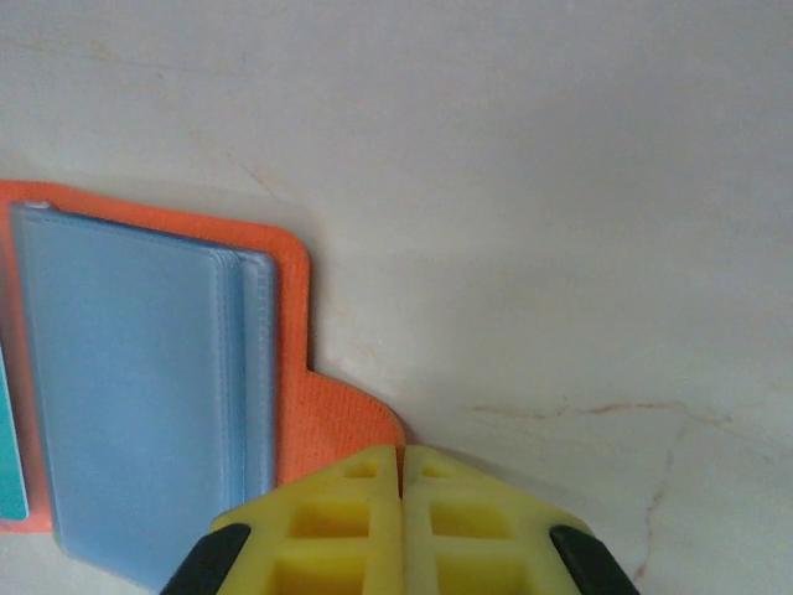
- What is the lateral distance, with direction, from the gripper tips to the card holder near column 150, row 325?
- 0.054 m left.
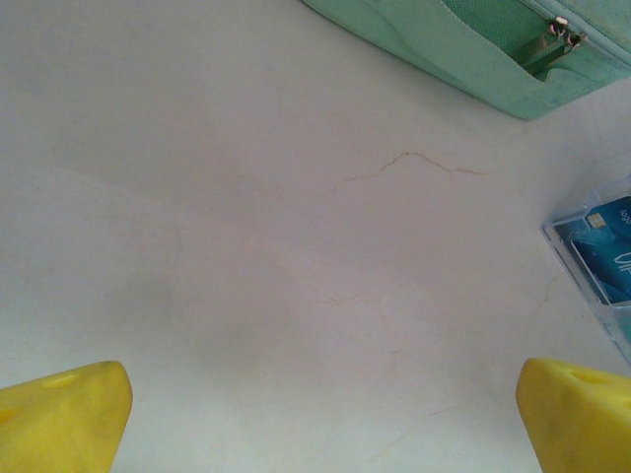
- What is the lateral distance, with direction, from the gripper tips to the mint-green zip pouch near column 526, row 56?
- 0.125 m right.
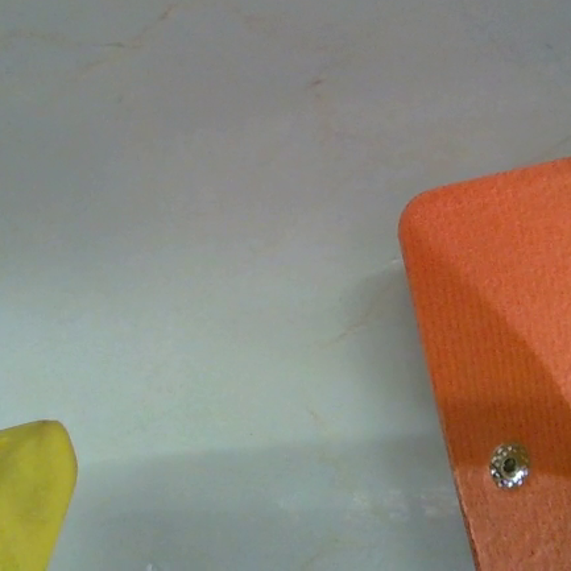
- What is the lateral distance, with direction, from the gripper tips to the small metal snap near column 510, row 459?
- 0.032 m right.
